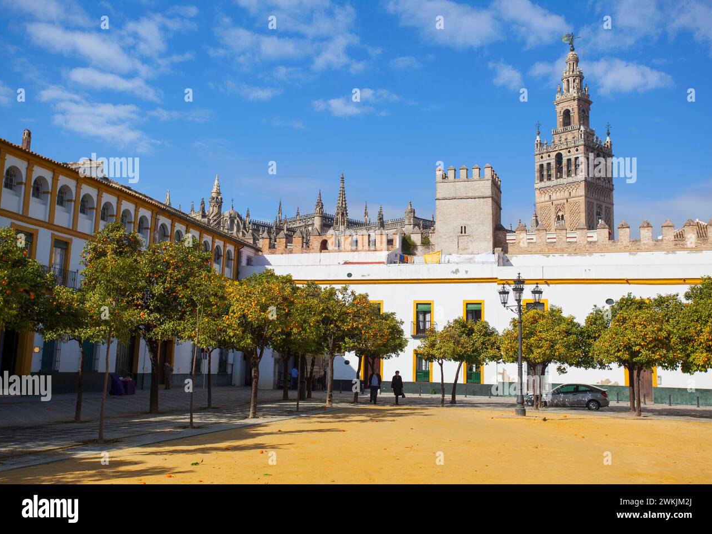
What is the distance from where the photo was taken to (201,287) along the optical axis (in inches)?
706

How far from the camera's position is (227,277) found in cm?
3876

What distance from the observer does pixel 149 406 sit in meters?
21.1

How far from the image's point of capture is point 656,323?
22250 millimetres

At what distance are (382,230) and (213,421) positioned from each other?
5307 centimetres

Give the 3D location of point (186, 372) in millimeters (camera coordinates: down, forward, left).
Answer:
(6115, 34701, 9777)

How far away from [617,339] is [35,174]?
23848mm

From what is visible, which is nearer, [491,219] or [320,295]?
[320,295]

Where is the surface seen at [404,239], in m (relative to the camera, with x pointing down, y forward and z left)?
(-2.83, 61.52, -4.92)

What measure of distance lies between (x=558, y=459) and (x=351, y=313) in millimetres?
13588

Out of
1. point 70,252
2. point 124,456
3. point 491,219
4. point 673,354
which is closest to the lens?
point 124,456

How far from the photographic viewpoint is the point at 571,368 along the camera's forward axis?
3217 centimetres

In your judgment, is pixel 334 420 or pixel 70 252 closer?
pixel 334 420

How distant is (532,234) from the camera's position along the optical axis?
48.5 m

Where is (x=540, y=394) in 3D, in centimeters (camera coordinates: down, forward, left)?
(566, 2660, -819)

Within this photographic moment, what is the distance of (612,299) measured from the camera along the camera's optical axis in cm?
3251

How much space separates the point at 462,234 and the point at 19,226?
3804 cm

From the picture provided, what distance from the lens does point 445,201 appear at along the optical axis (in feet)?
179

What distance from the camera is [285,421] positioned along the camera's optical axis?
17987 mm

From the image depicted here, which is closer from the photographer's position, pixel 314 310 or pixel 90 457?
pixel 90 457

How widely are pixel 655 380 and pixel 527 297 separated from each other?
302 inches
